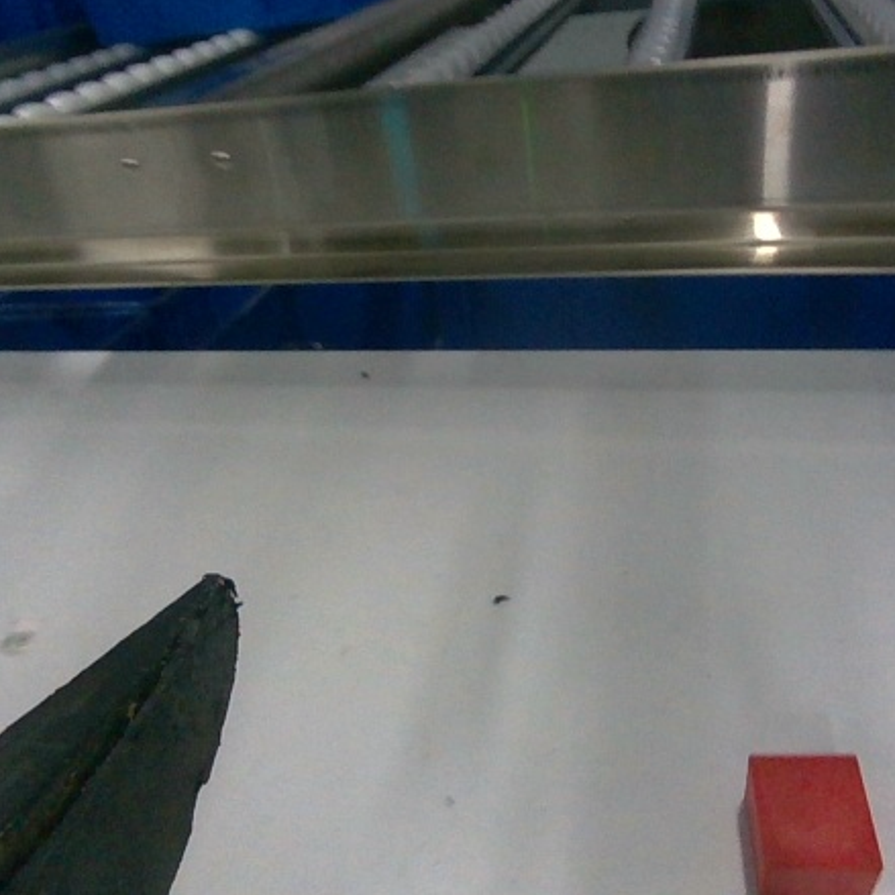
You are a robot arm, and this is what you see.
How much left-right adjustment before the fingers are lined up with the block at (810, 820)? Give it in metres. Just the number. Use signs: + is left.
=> -0.081
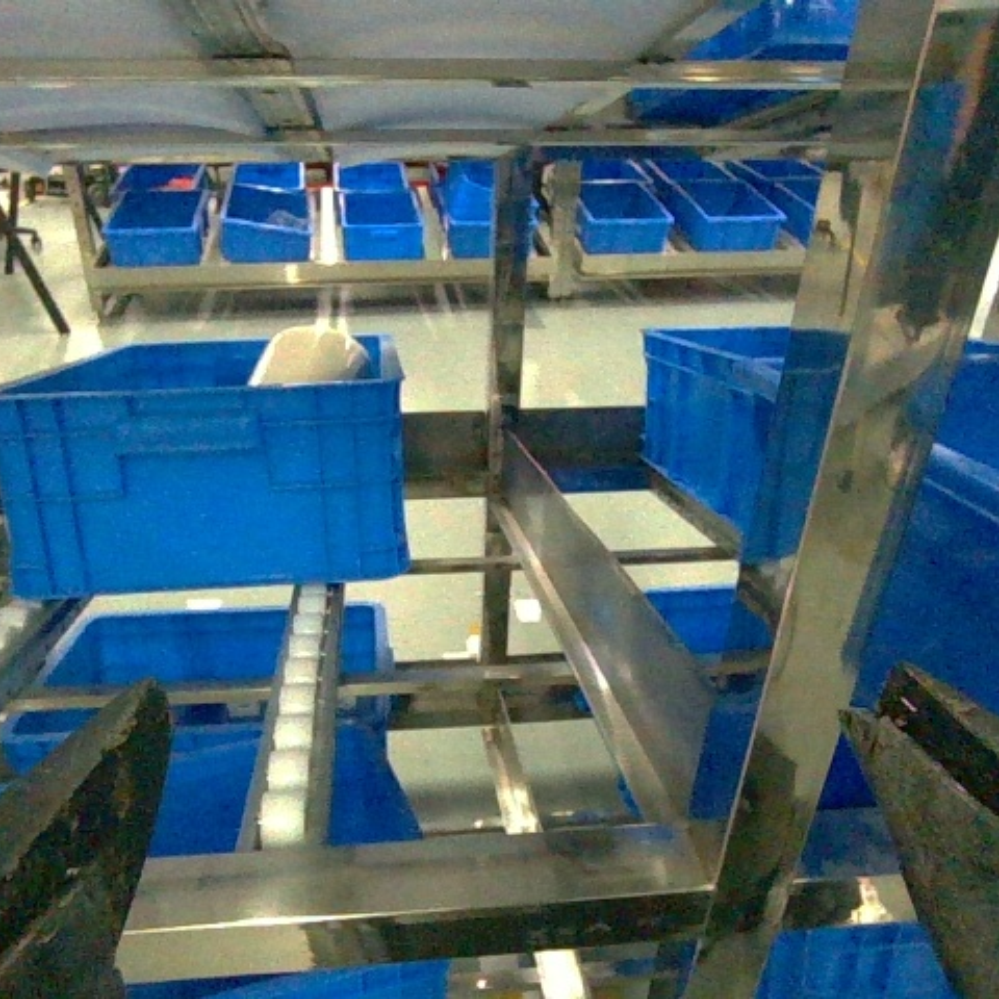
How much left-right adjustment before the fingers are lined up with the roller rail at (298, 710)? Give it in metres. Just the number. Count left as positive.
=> 0.104
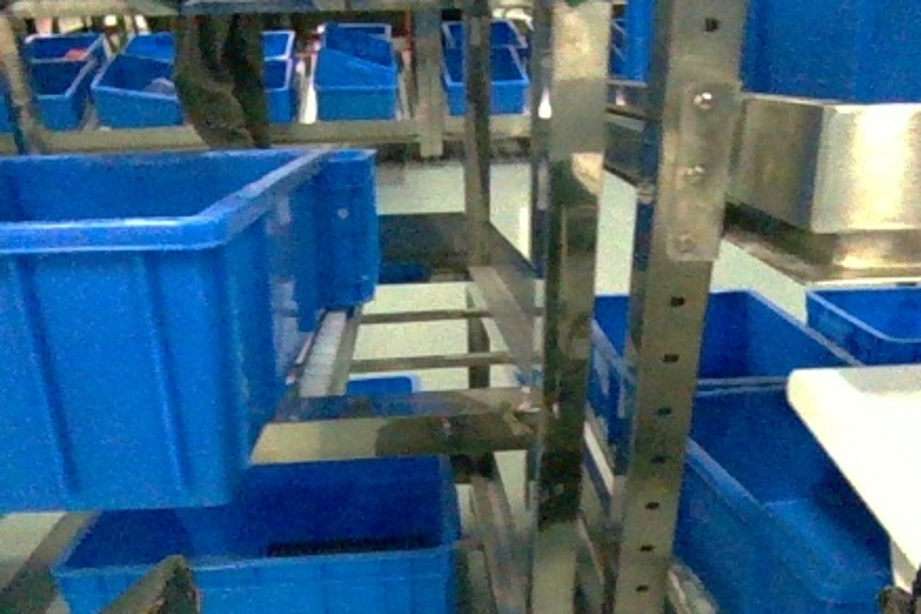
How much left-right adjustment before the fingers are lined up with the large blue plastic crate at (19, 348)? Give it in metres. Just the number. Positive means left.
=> 0.254
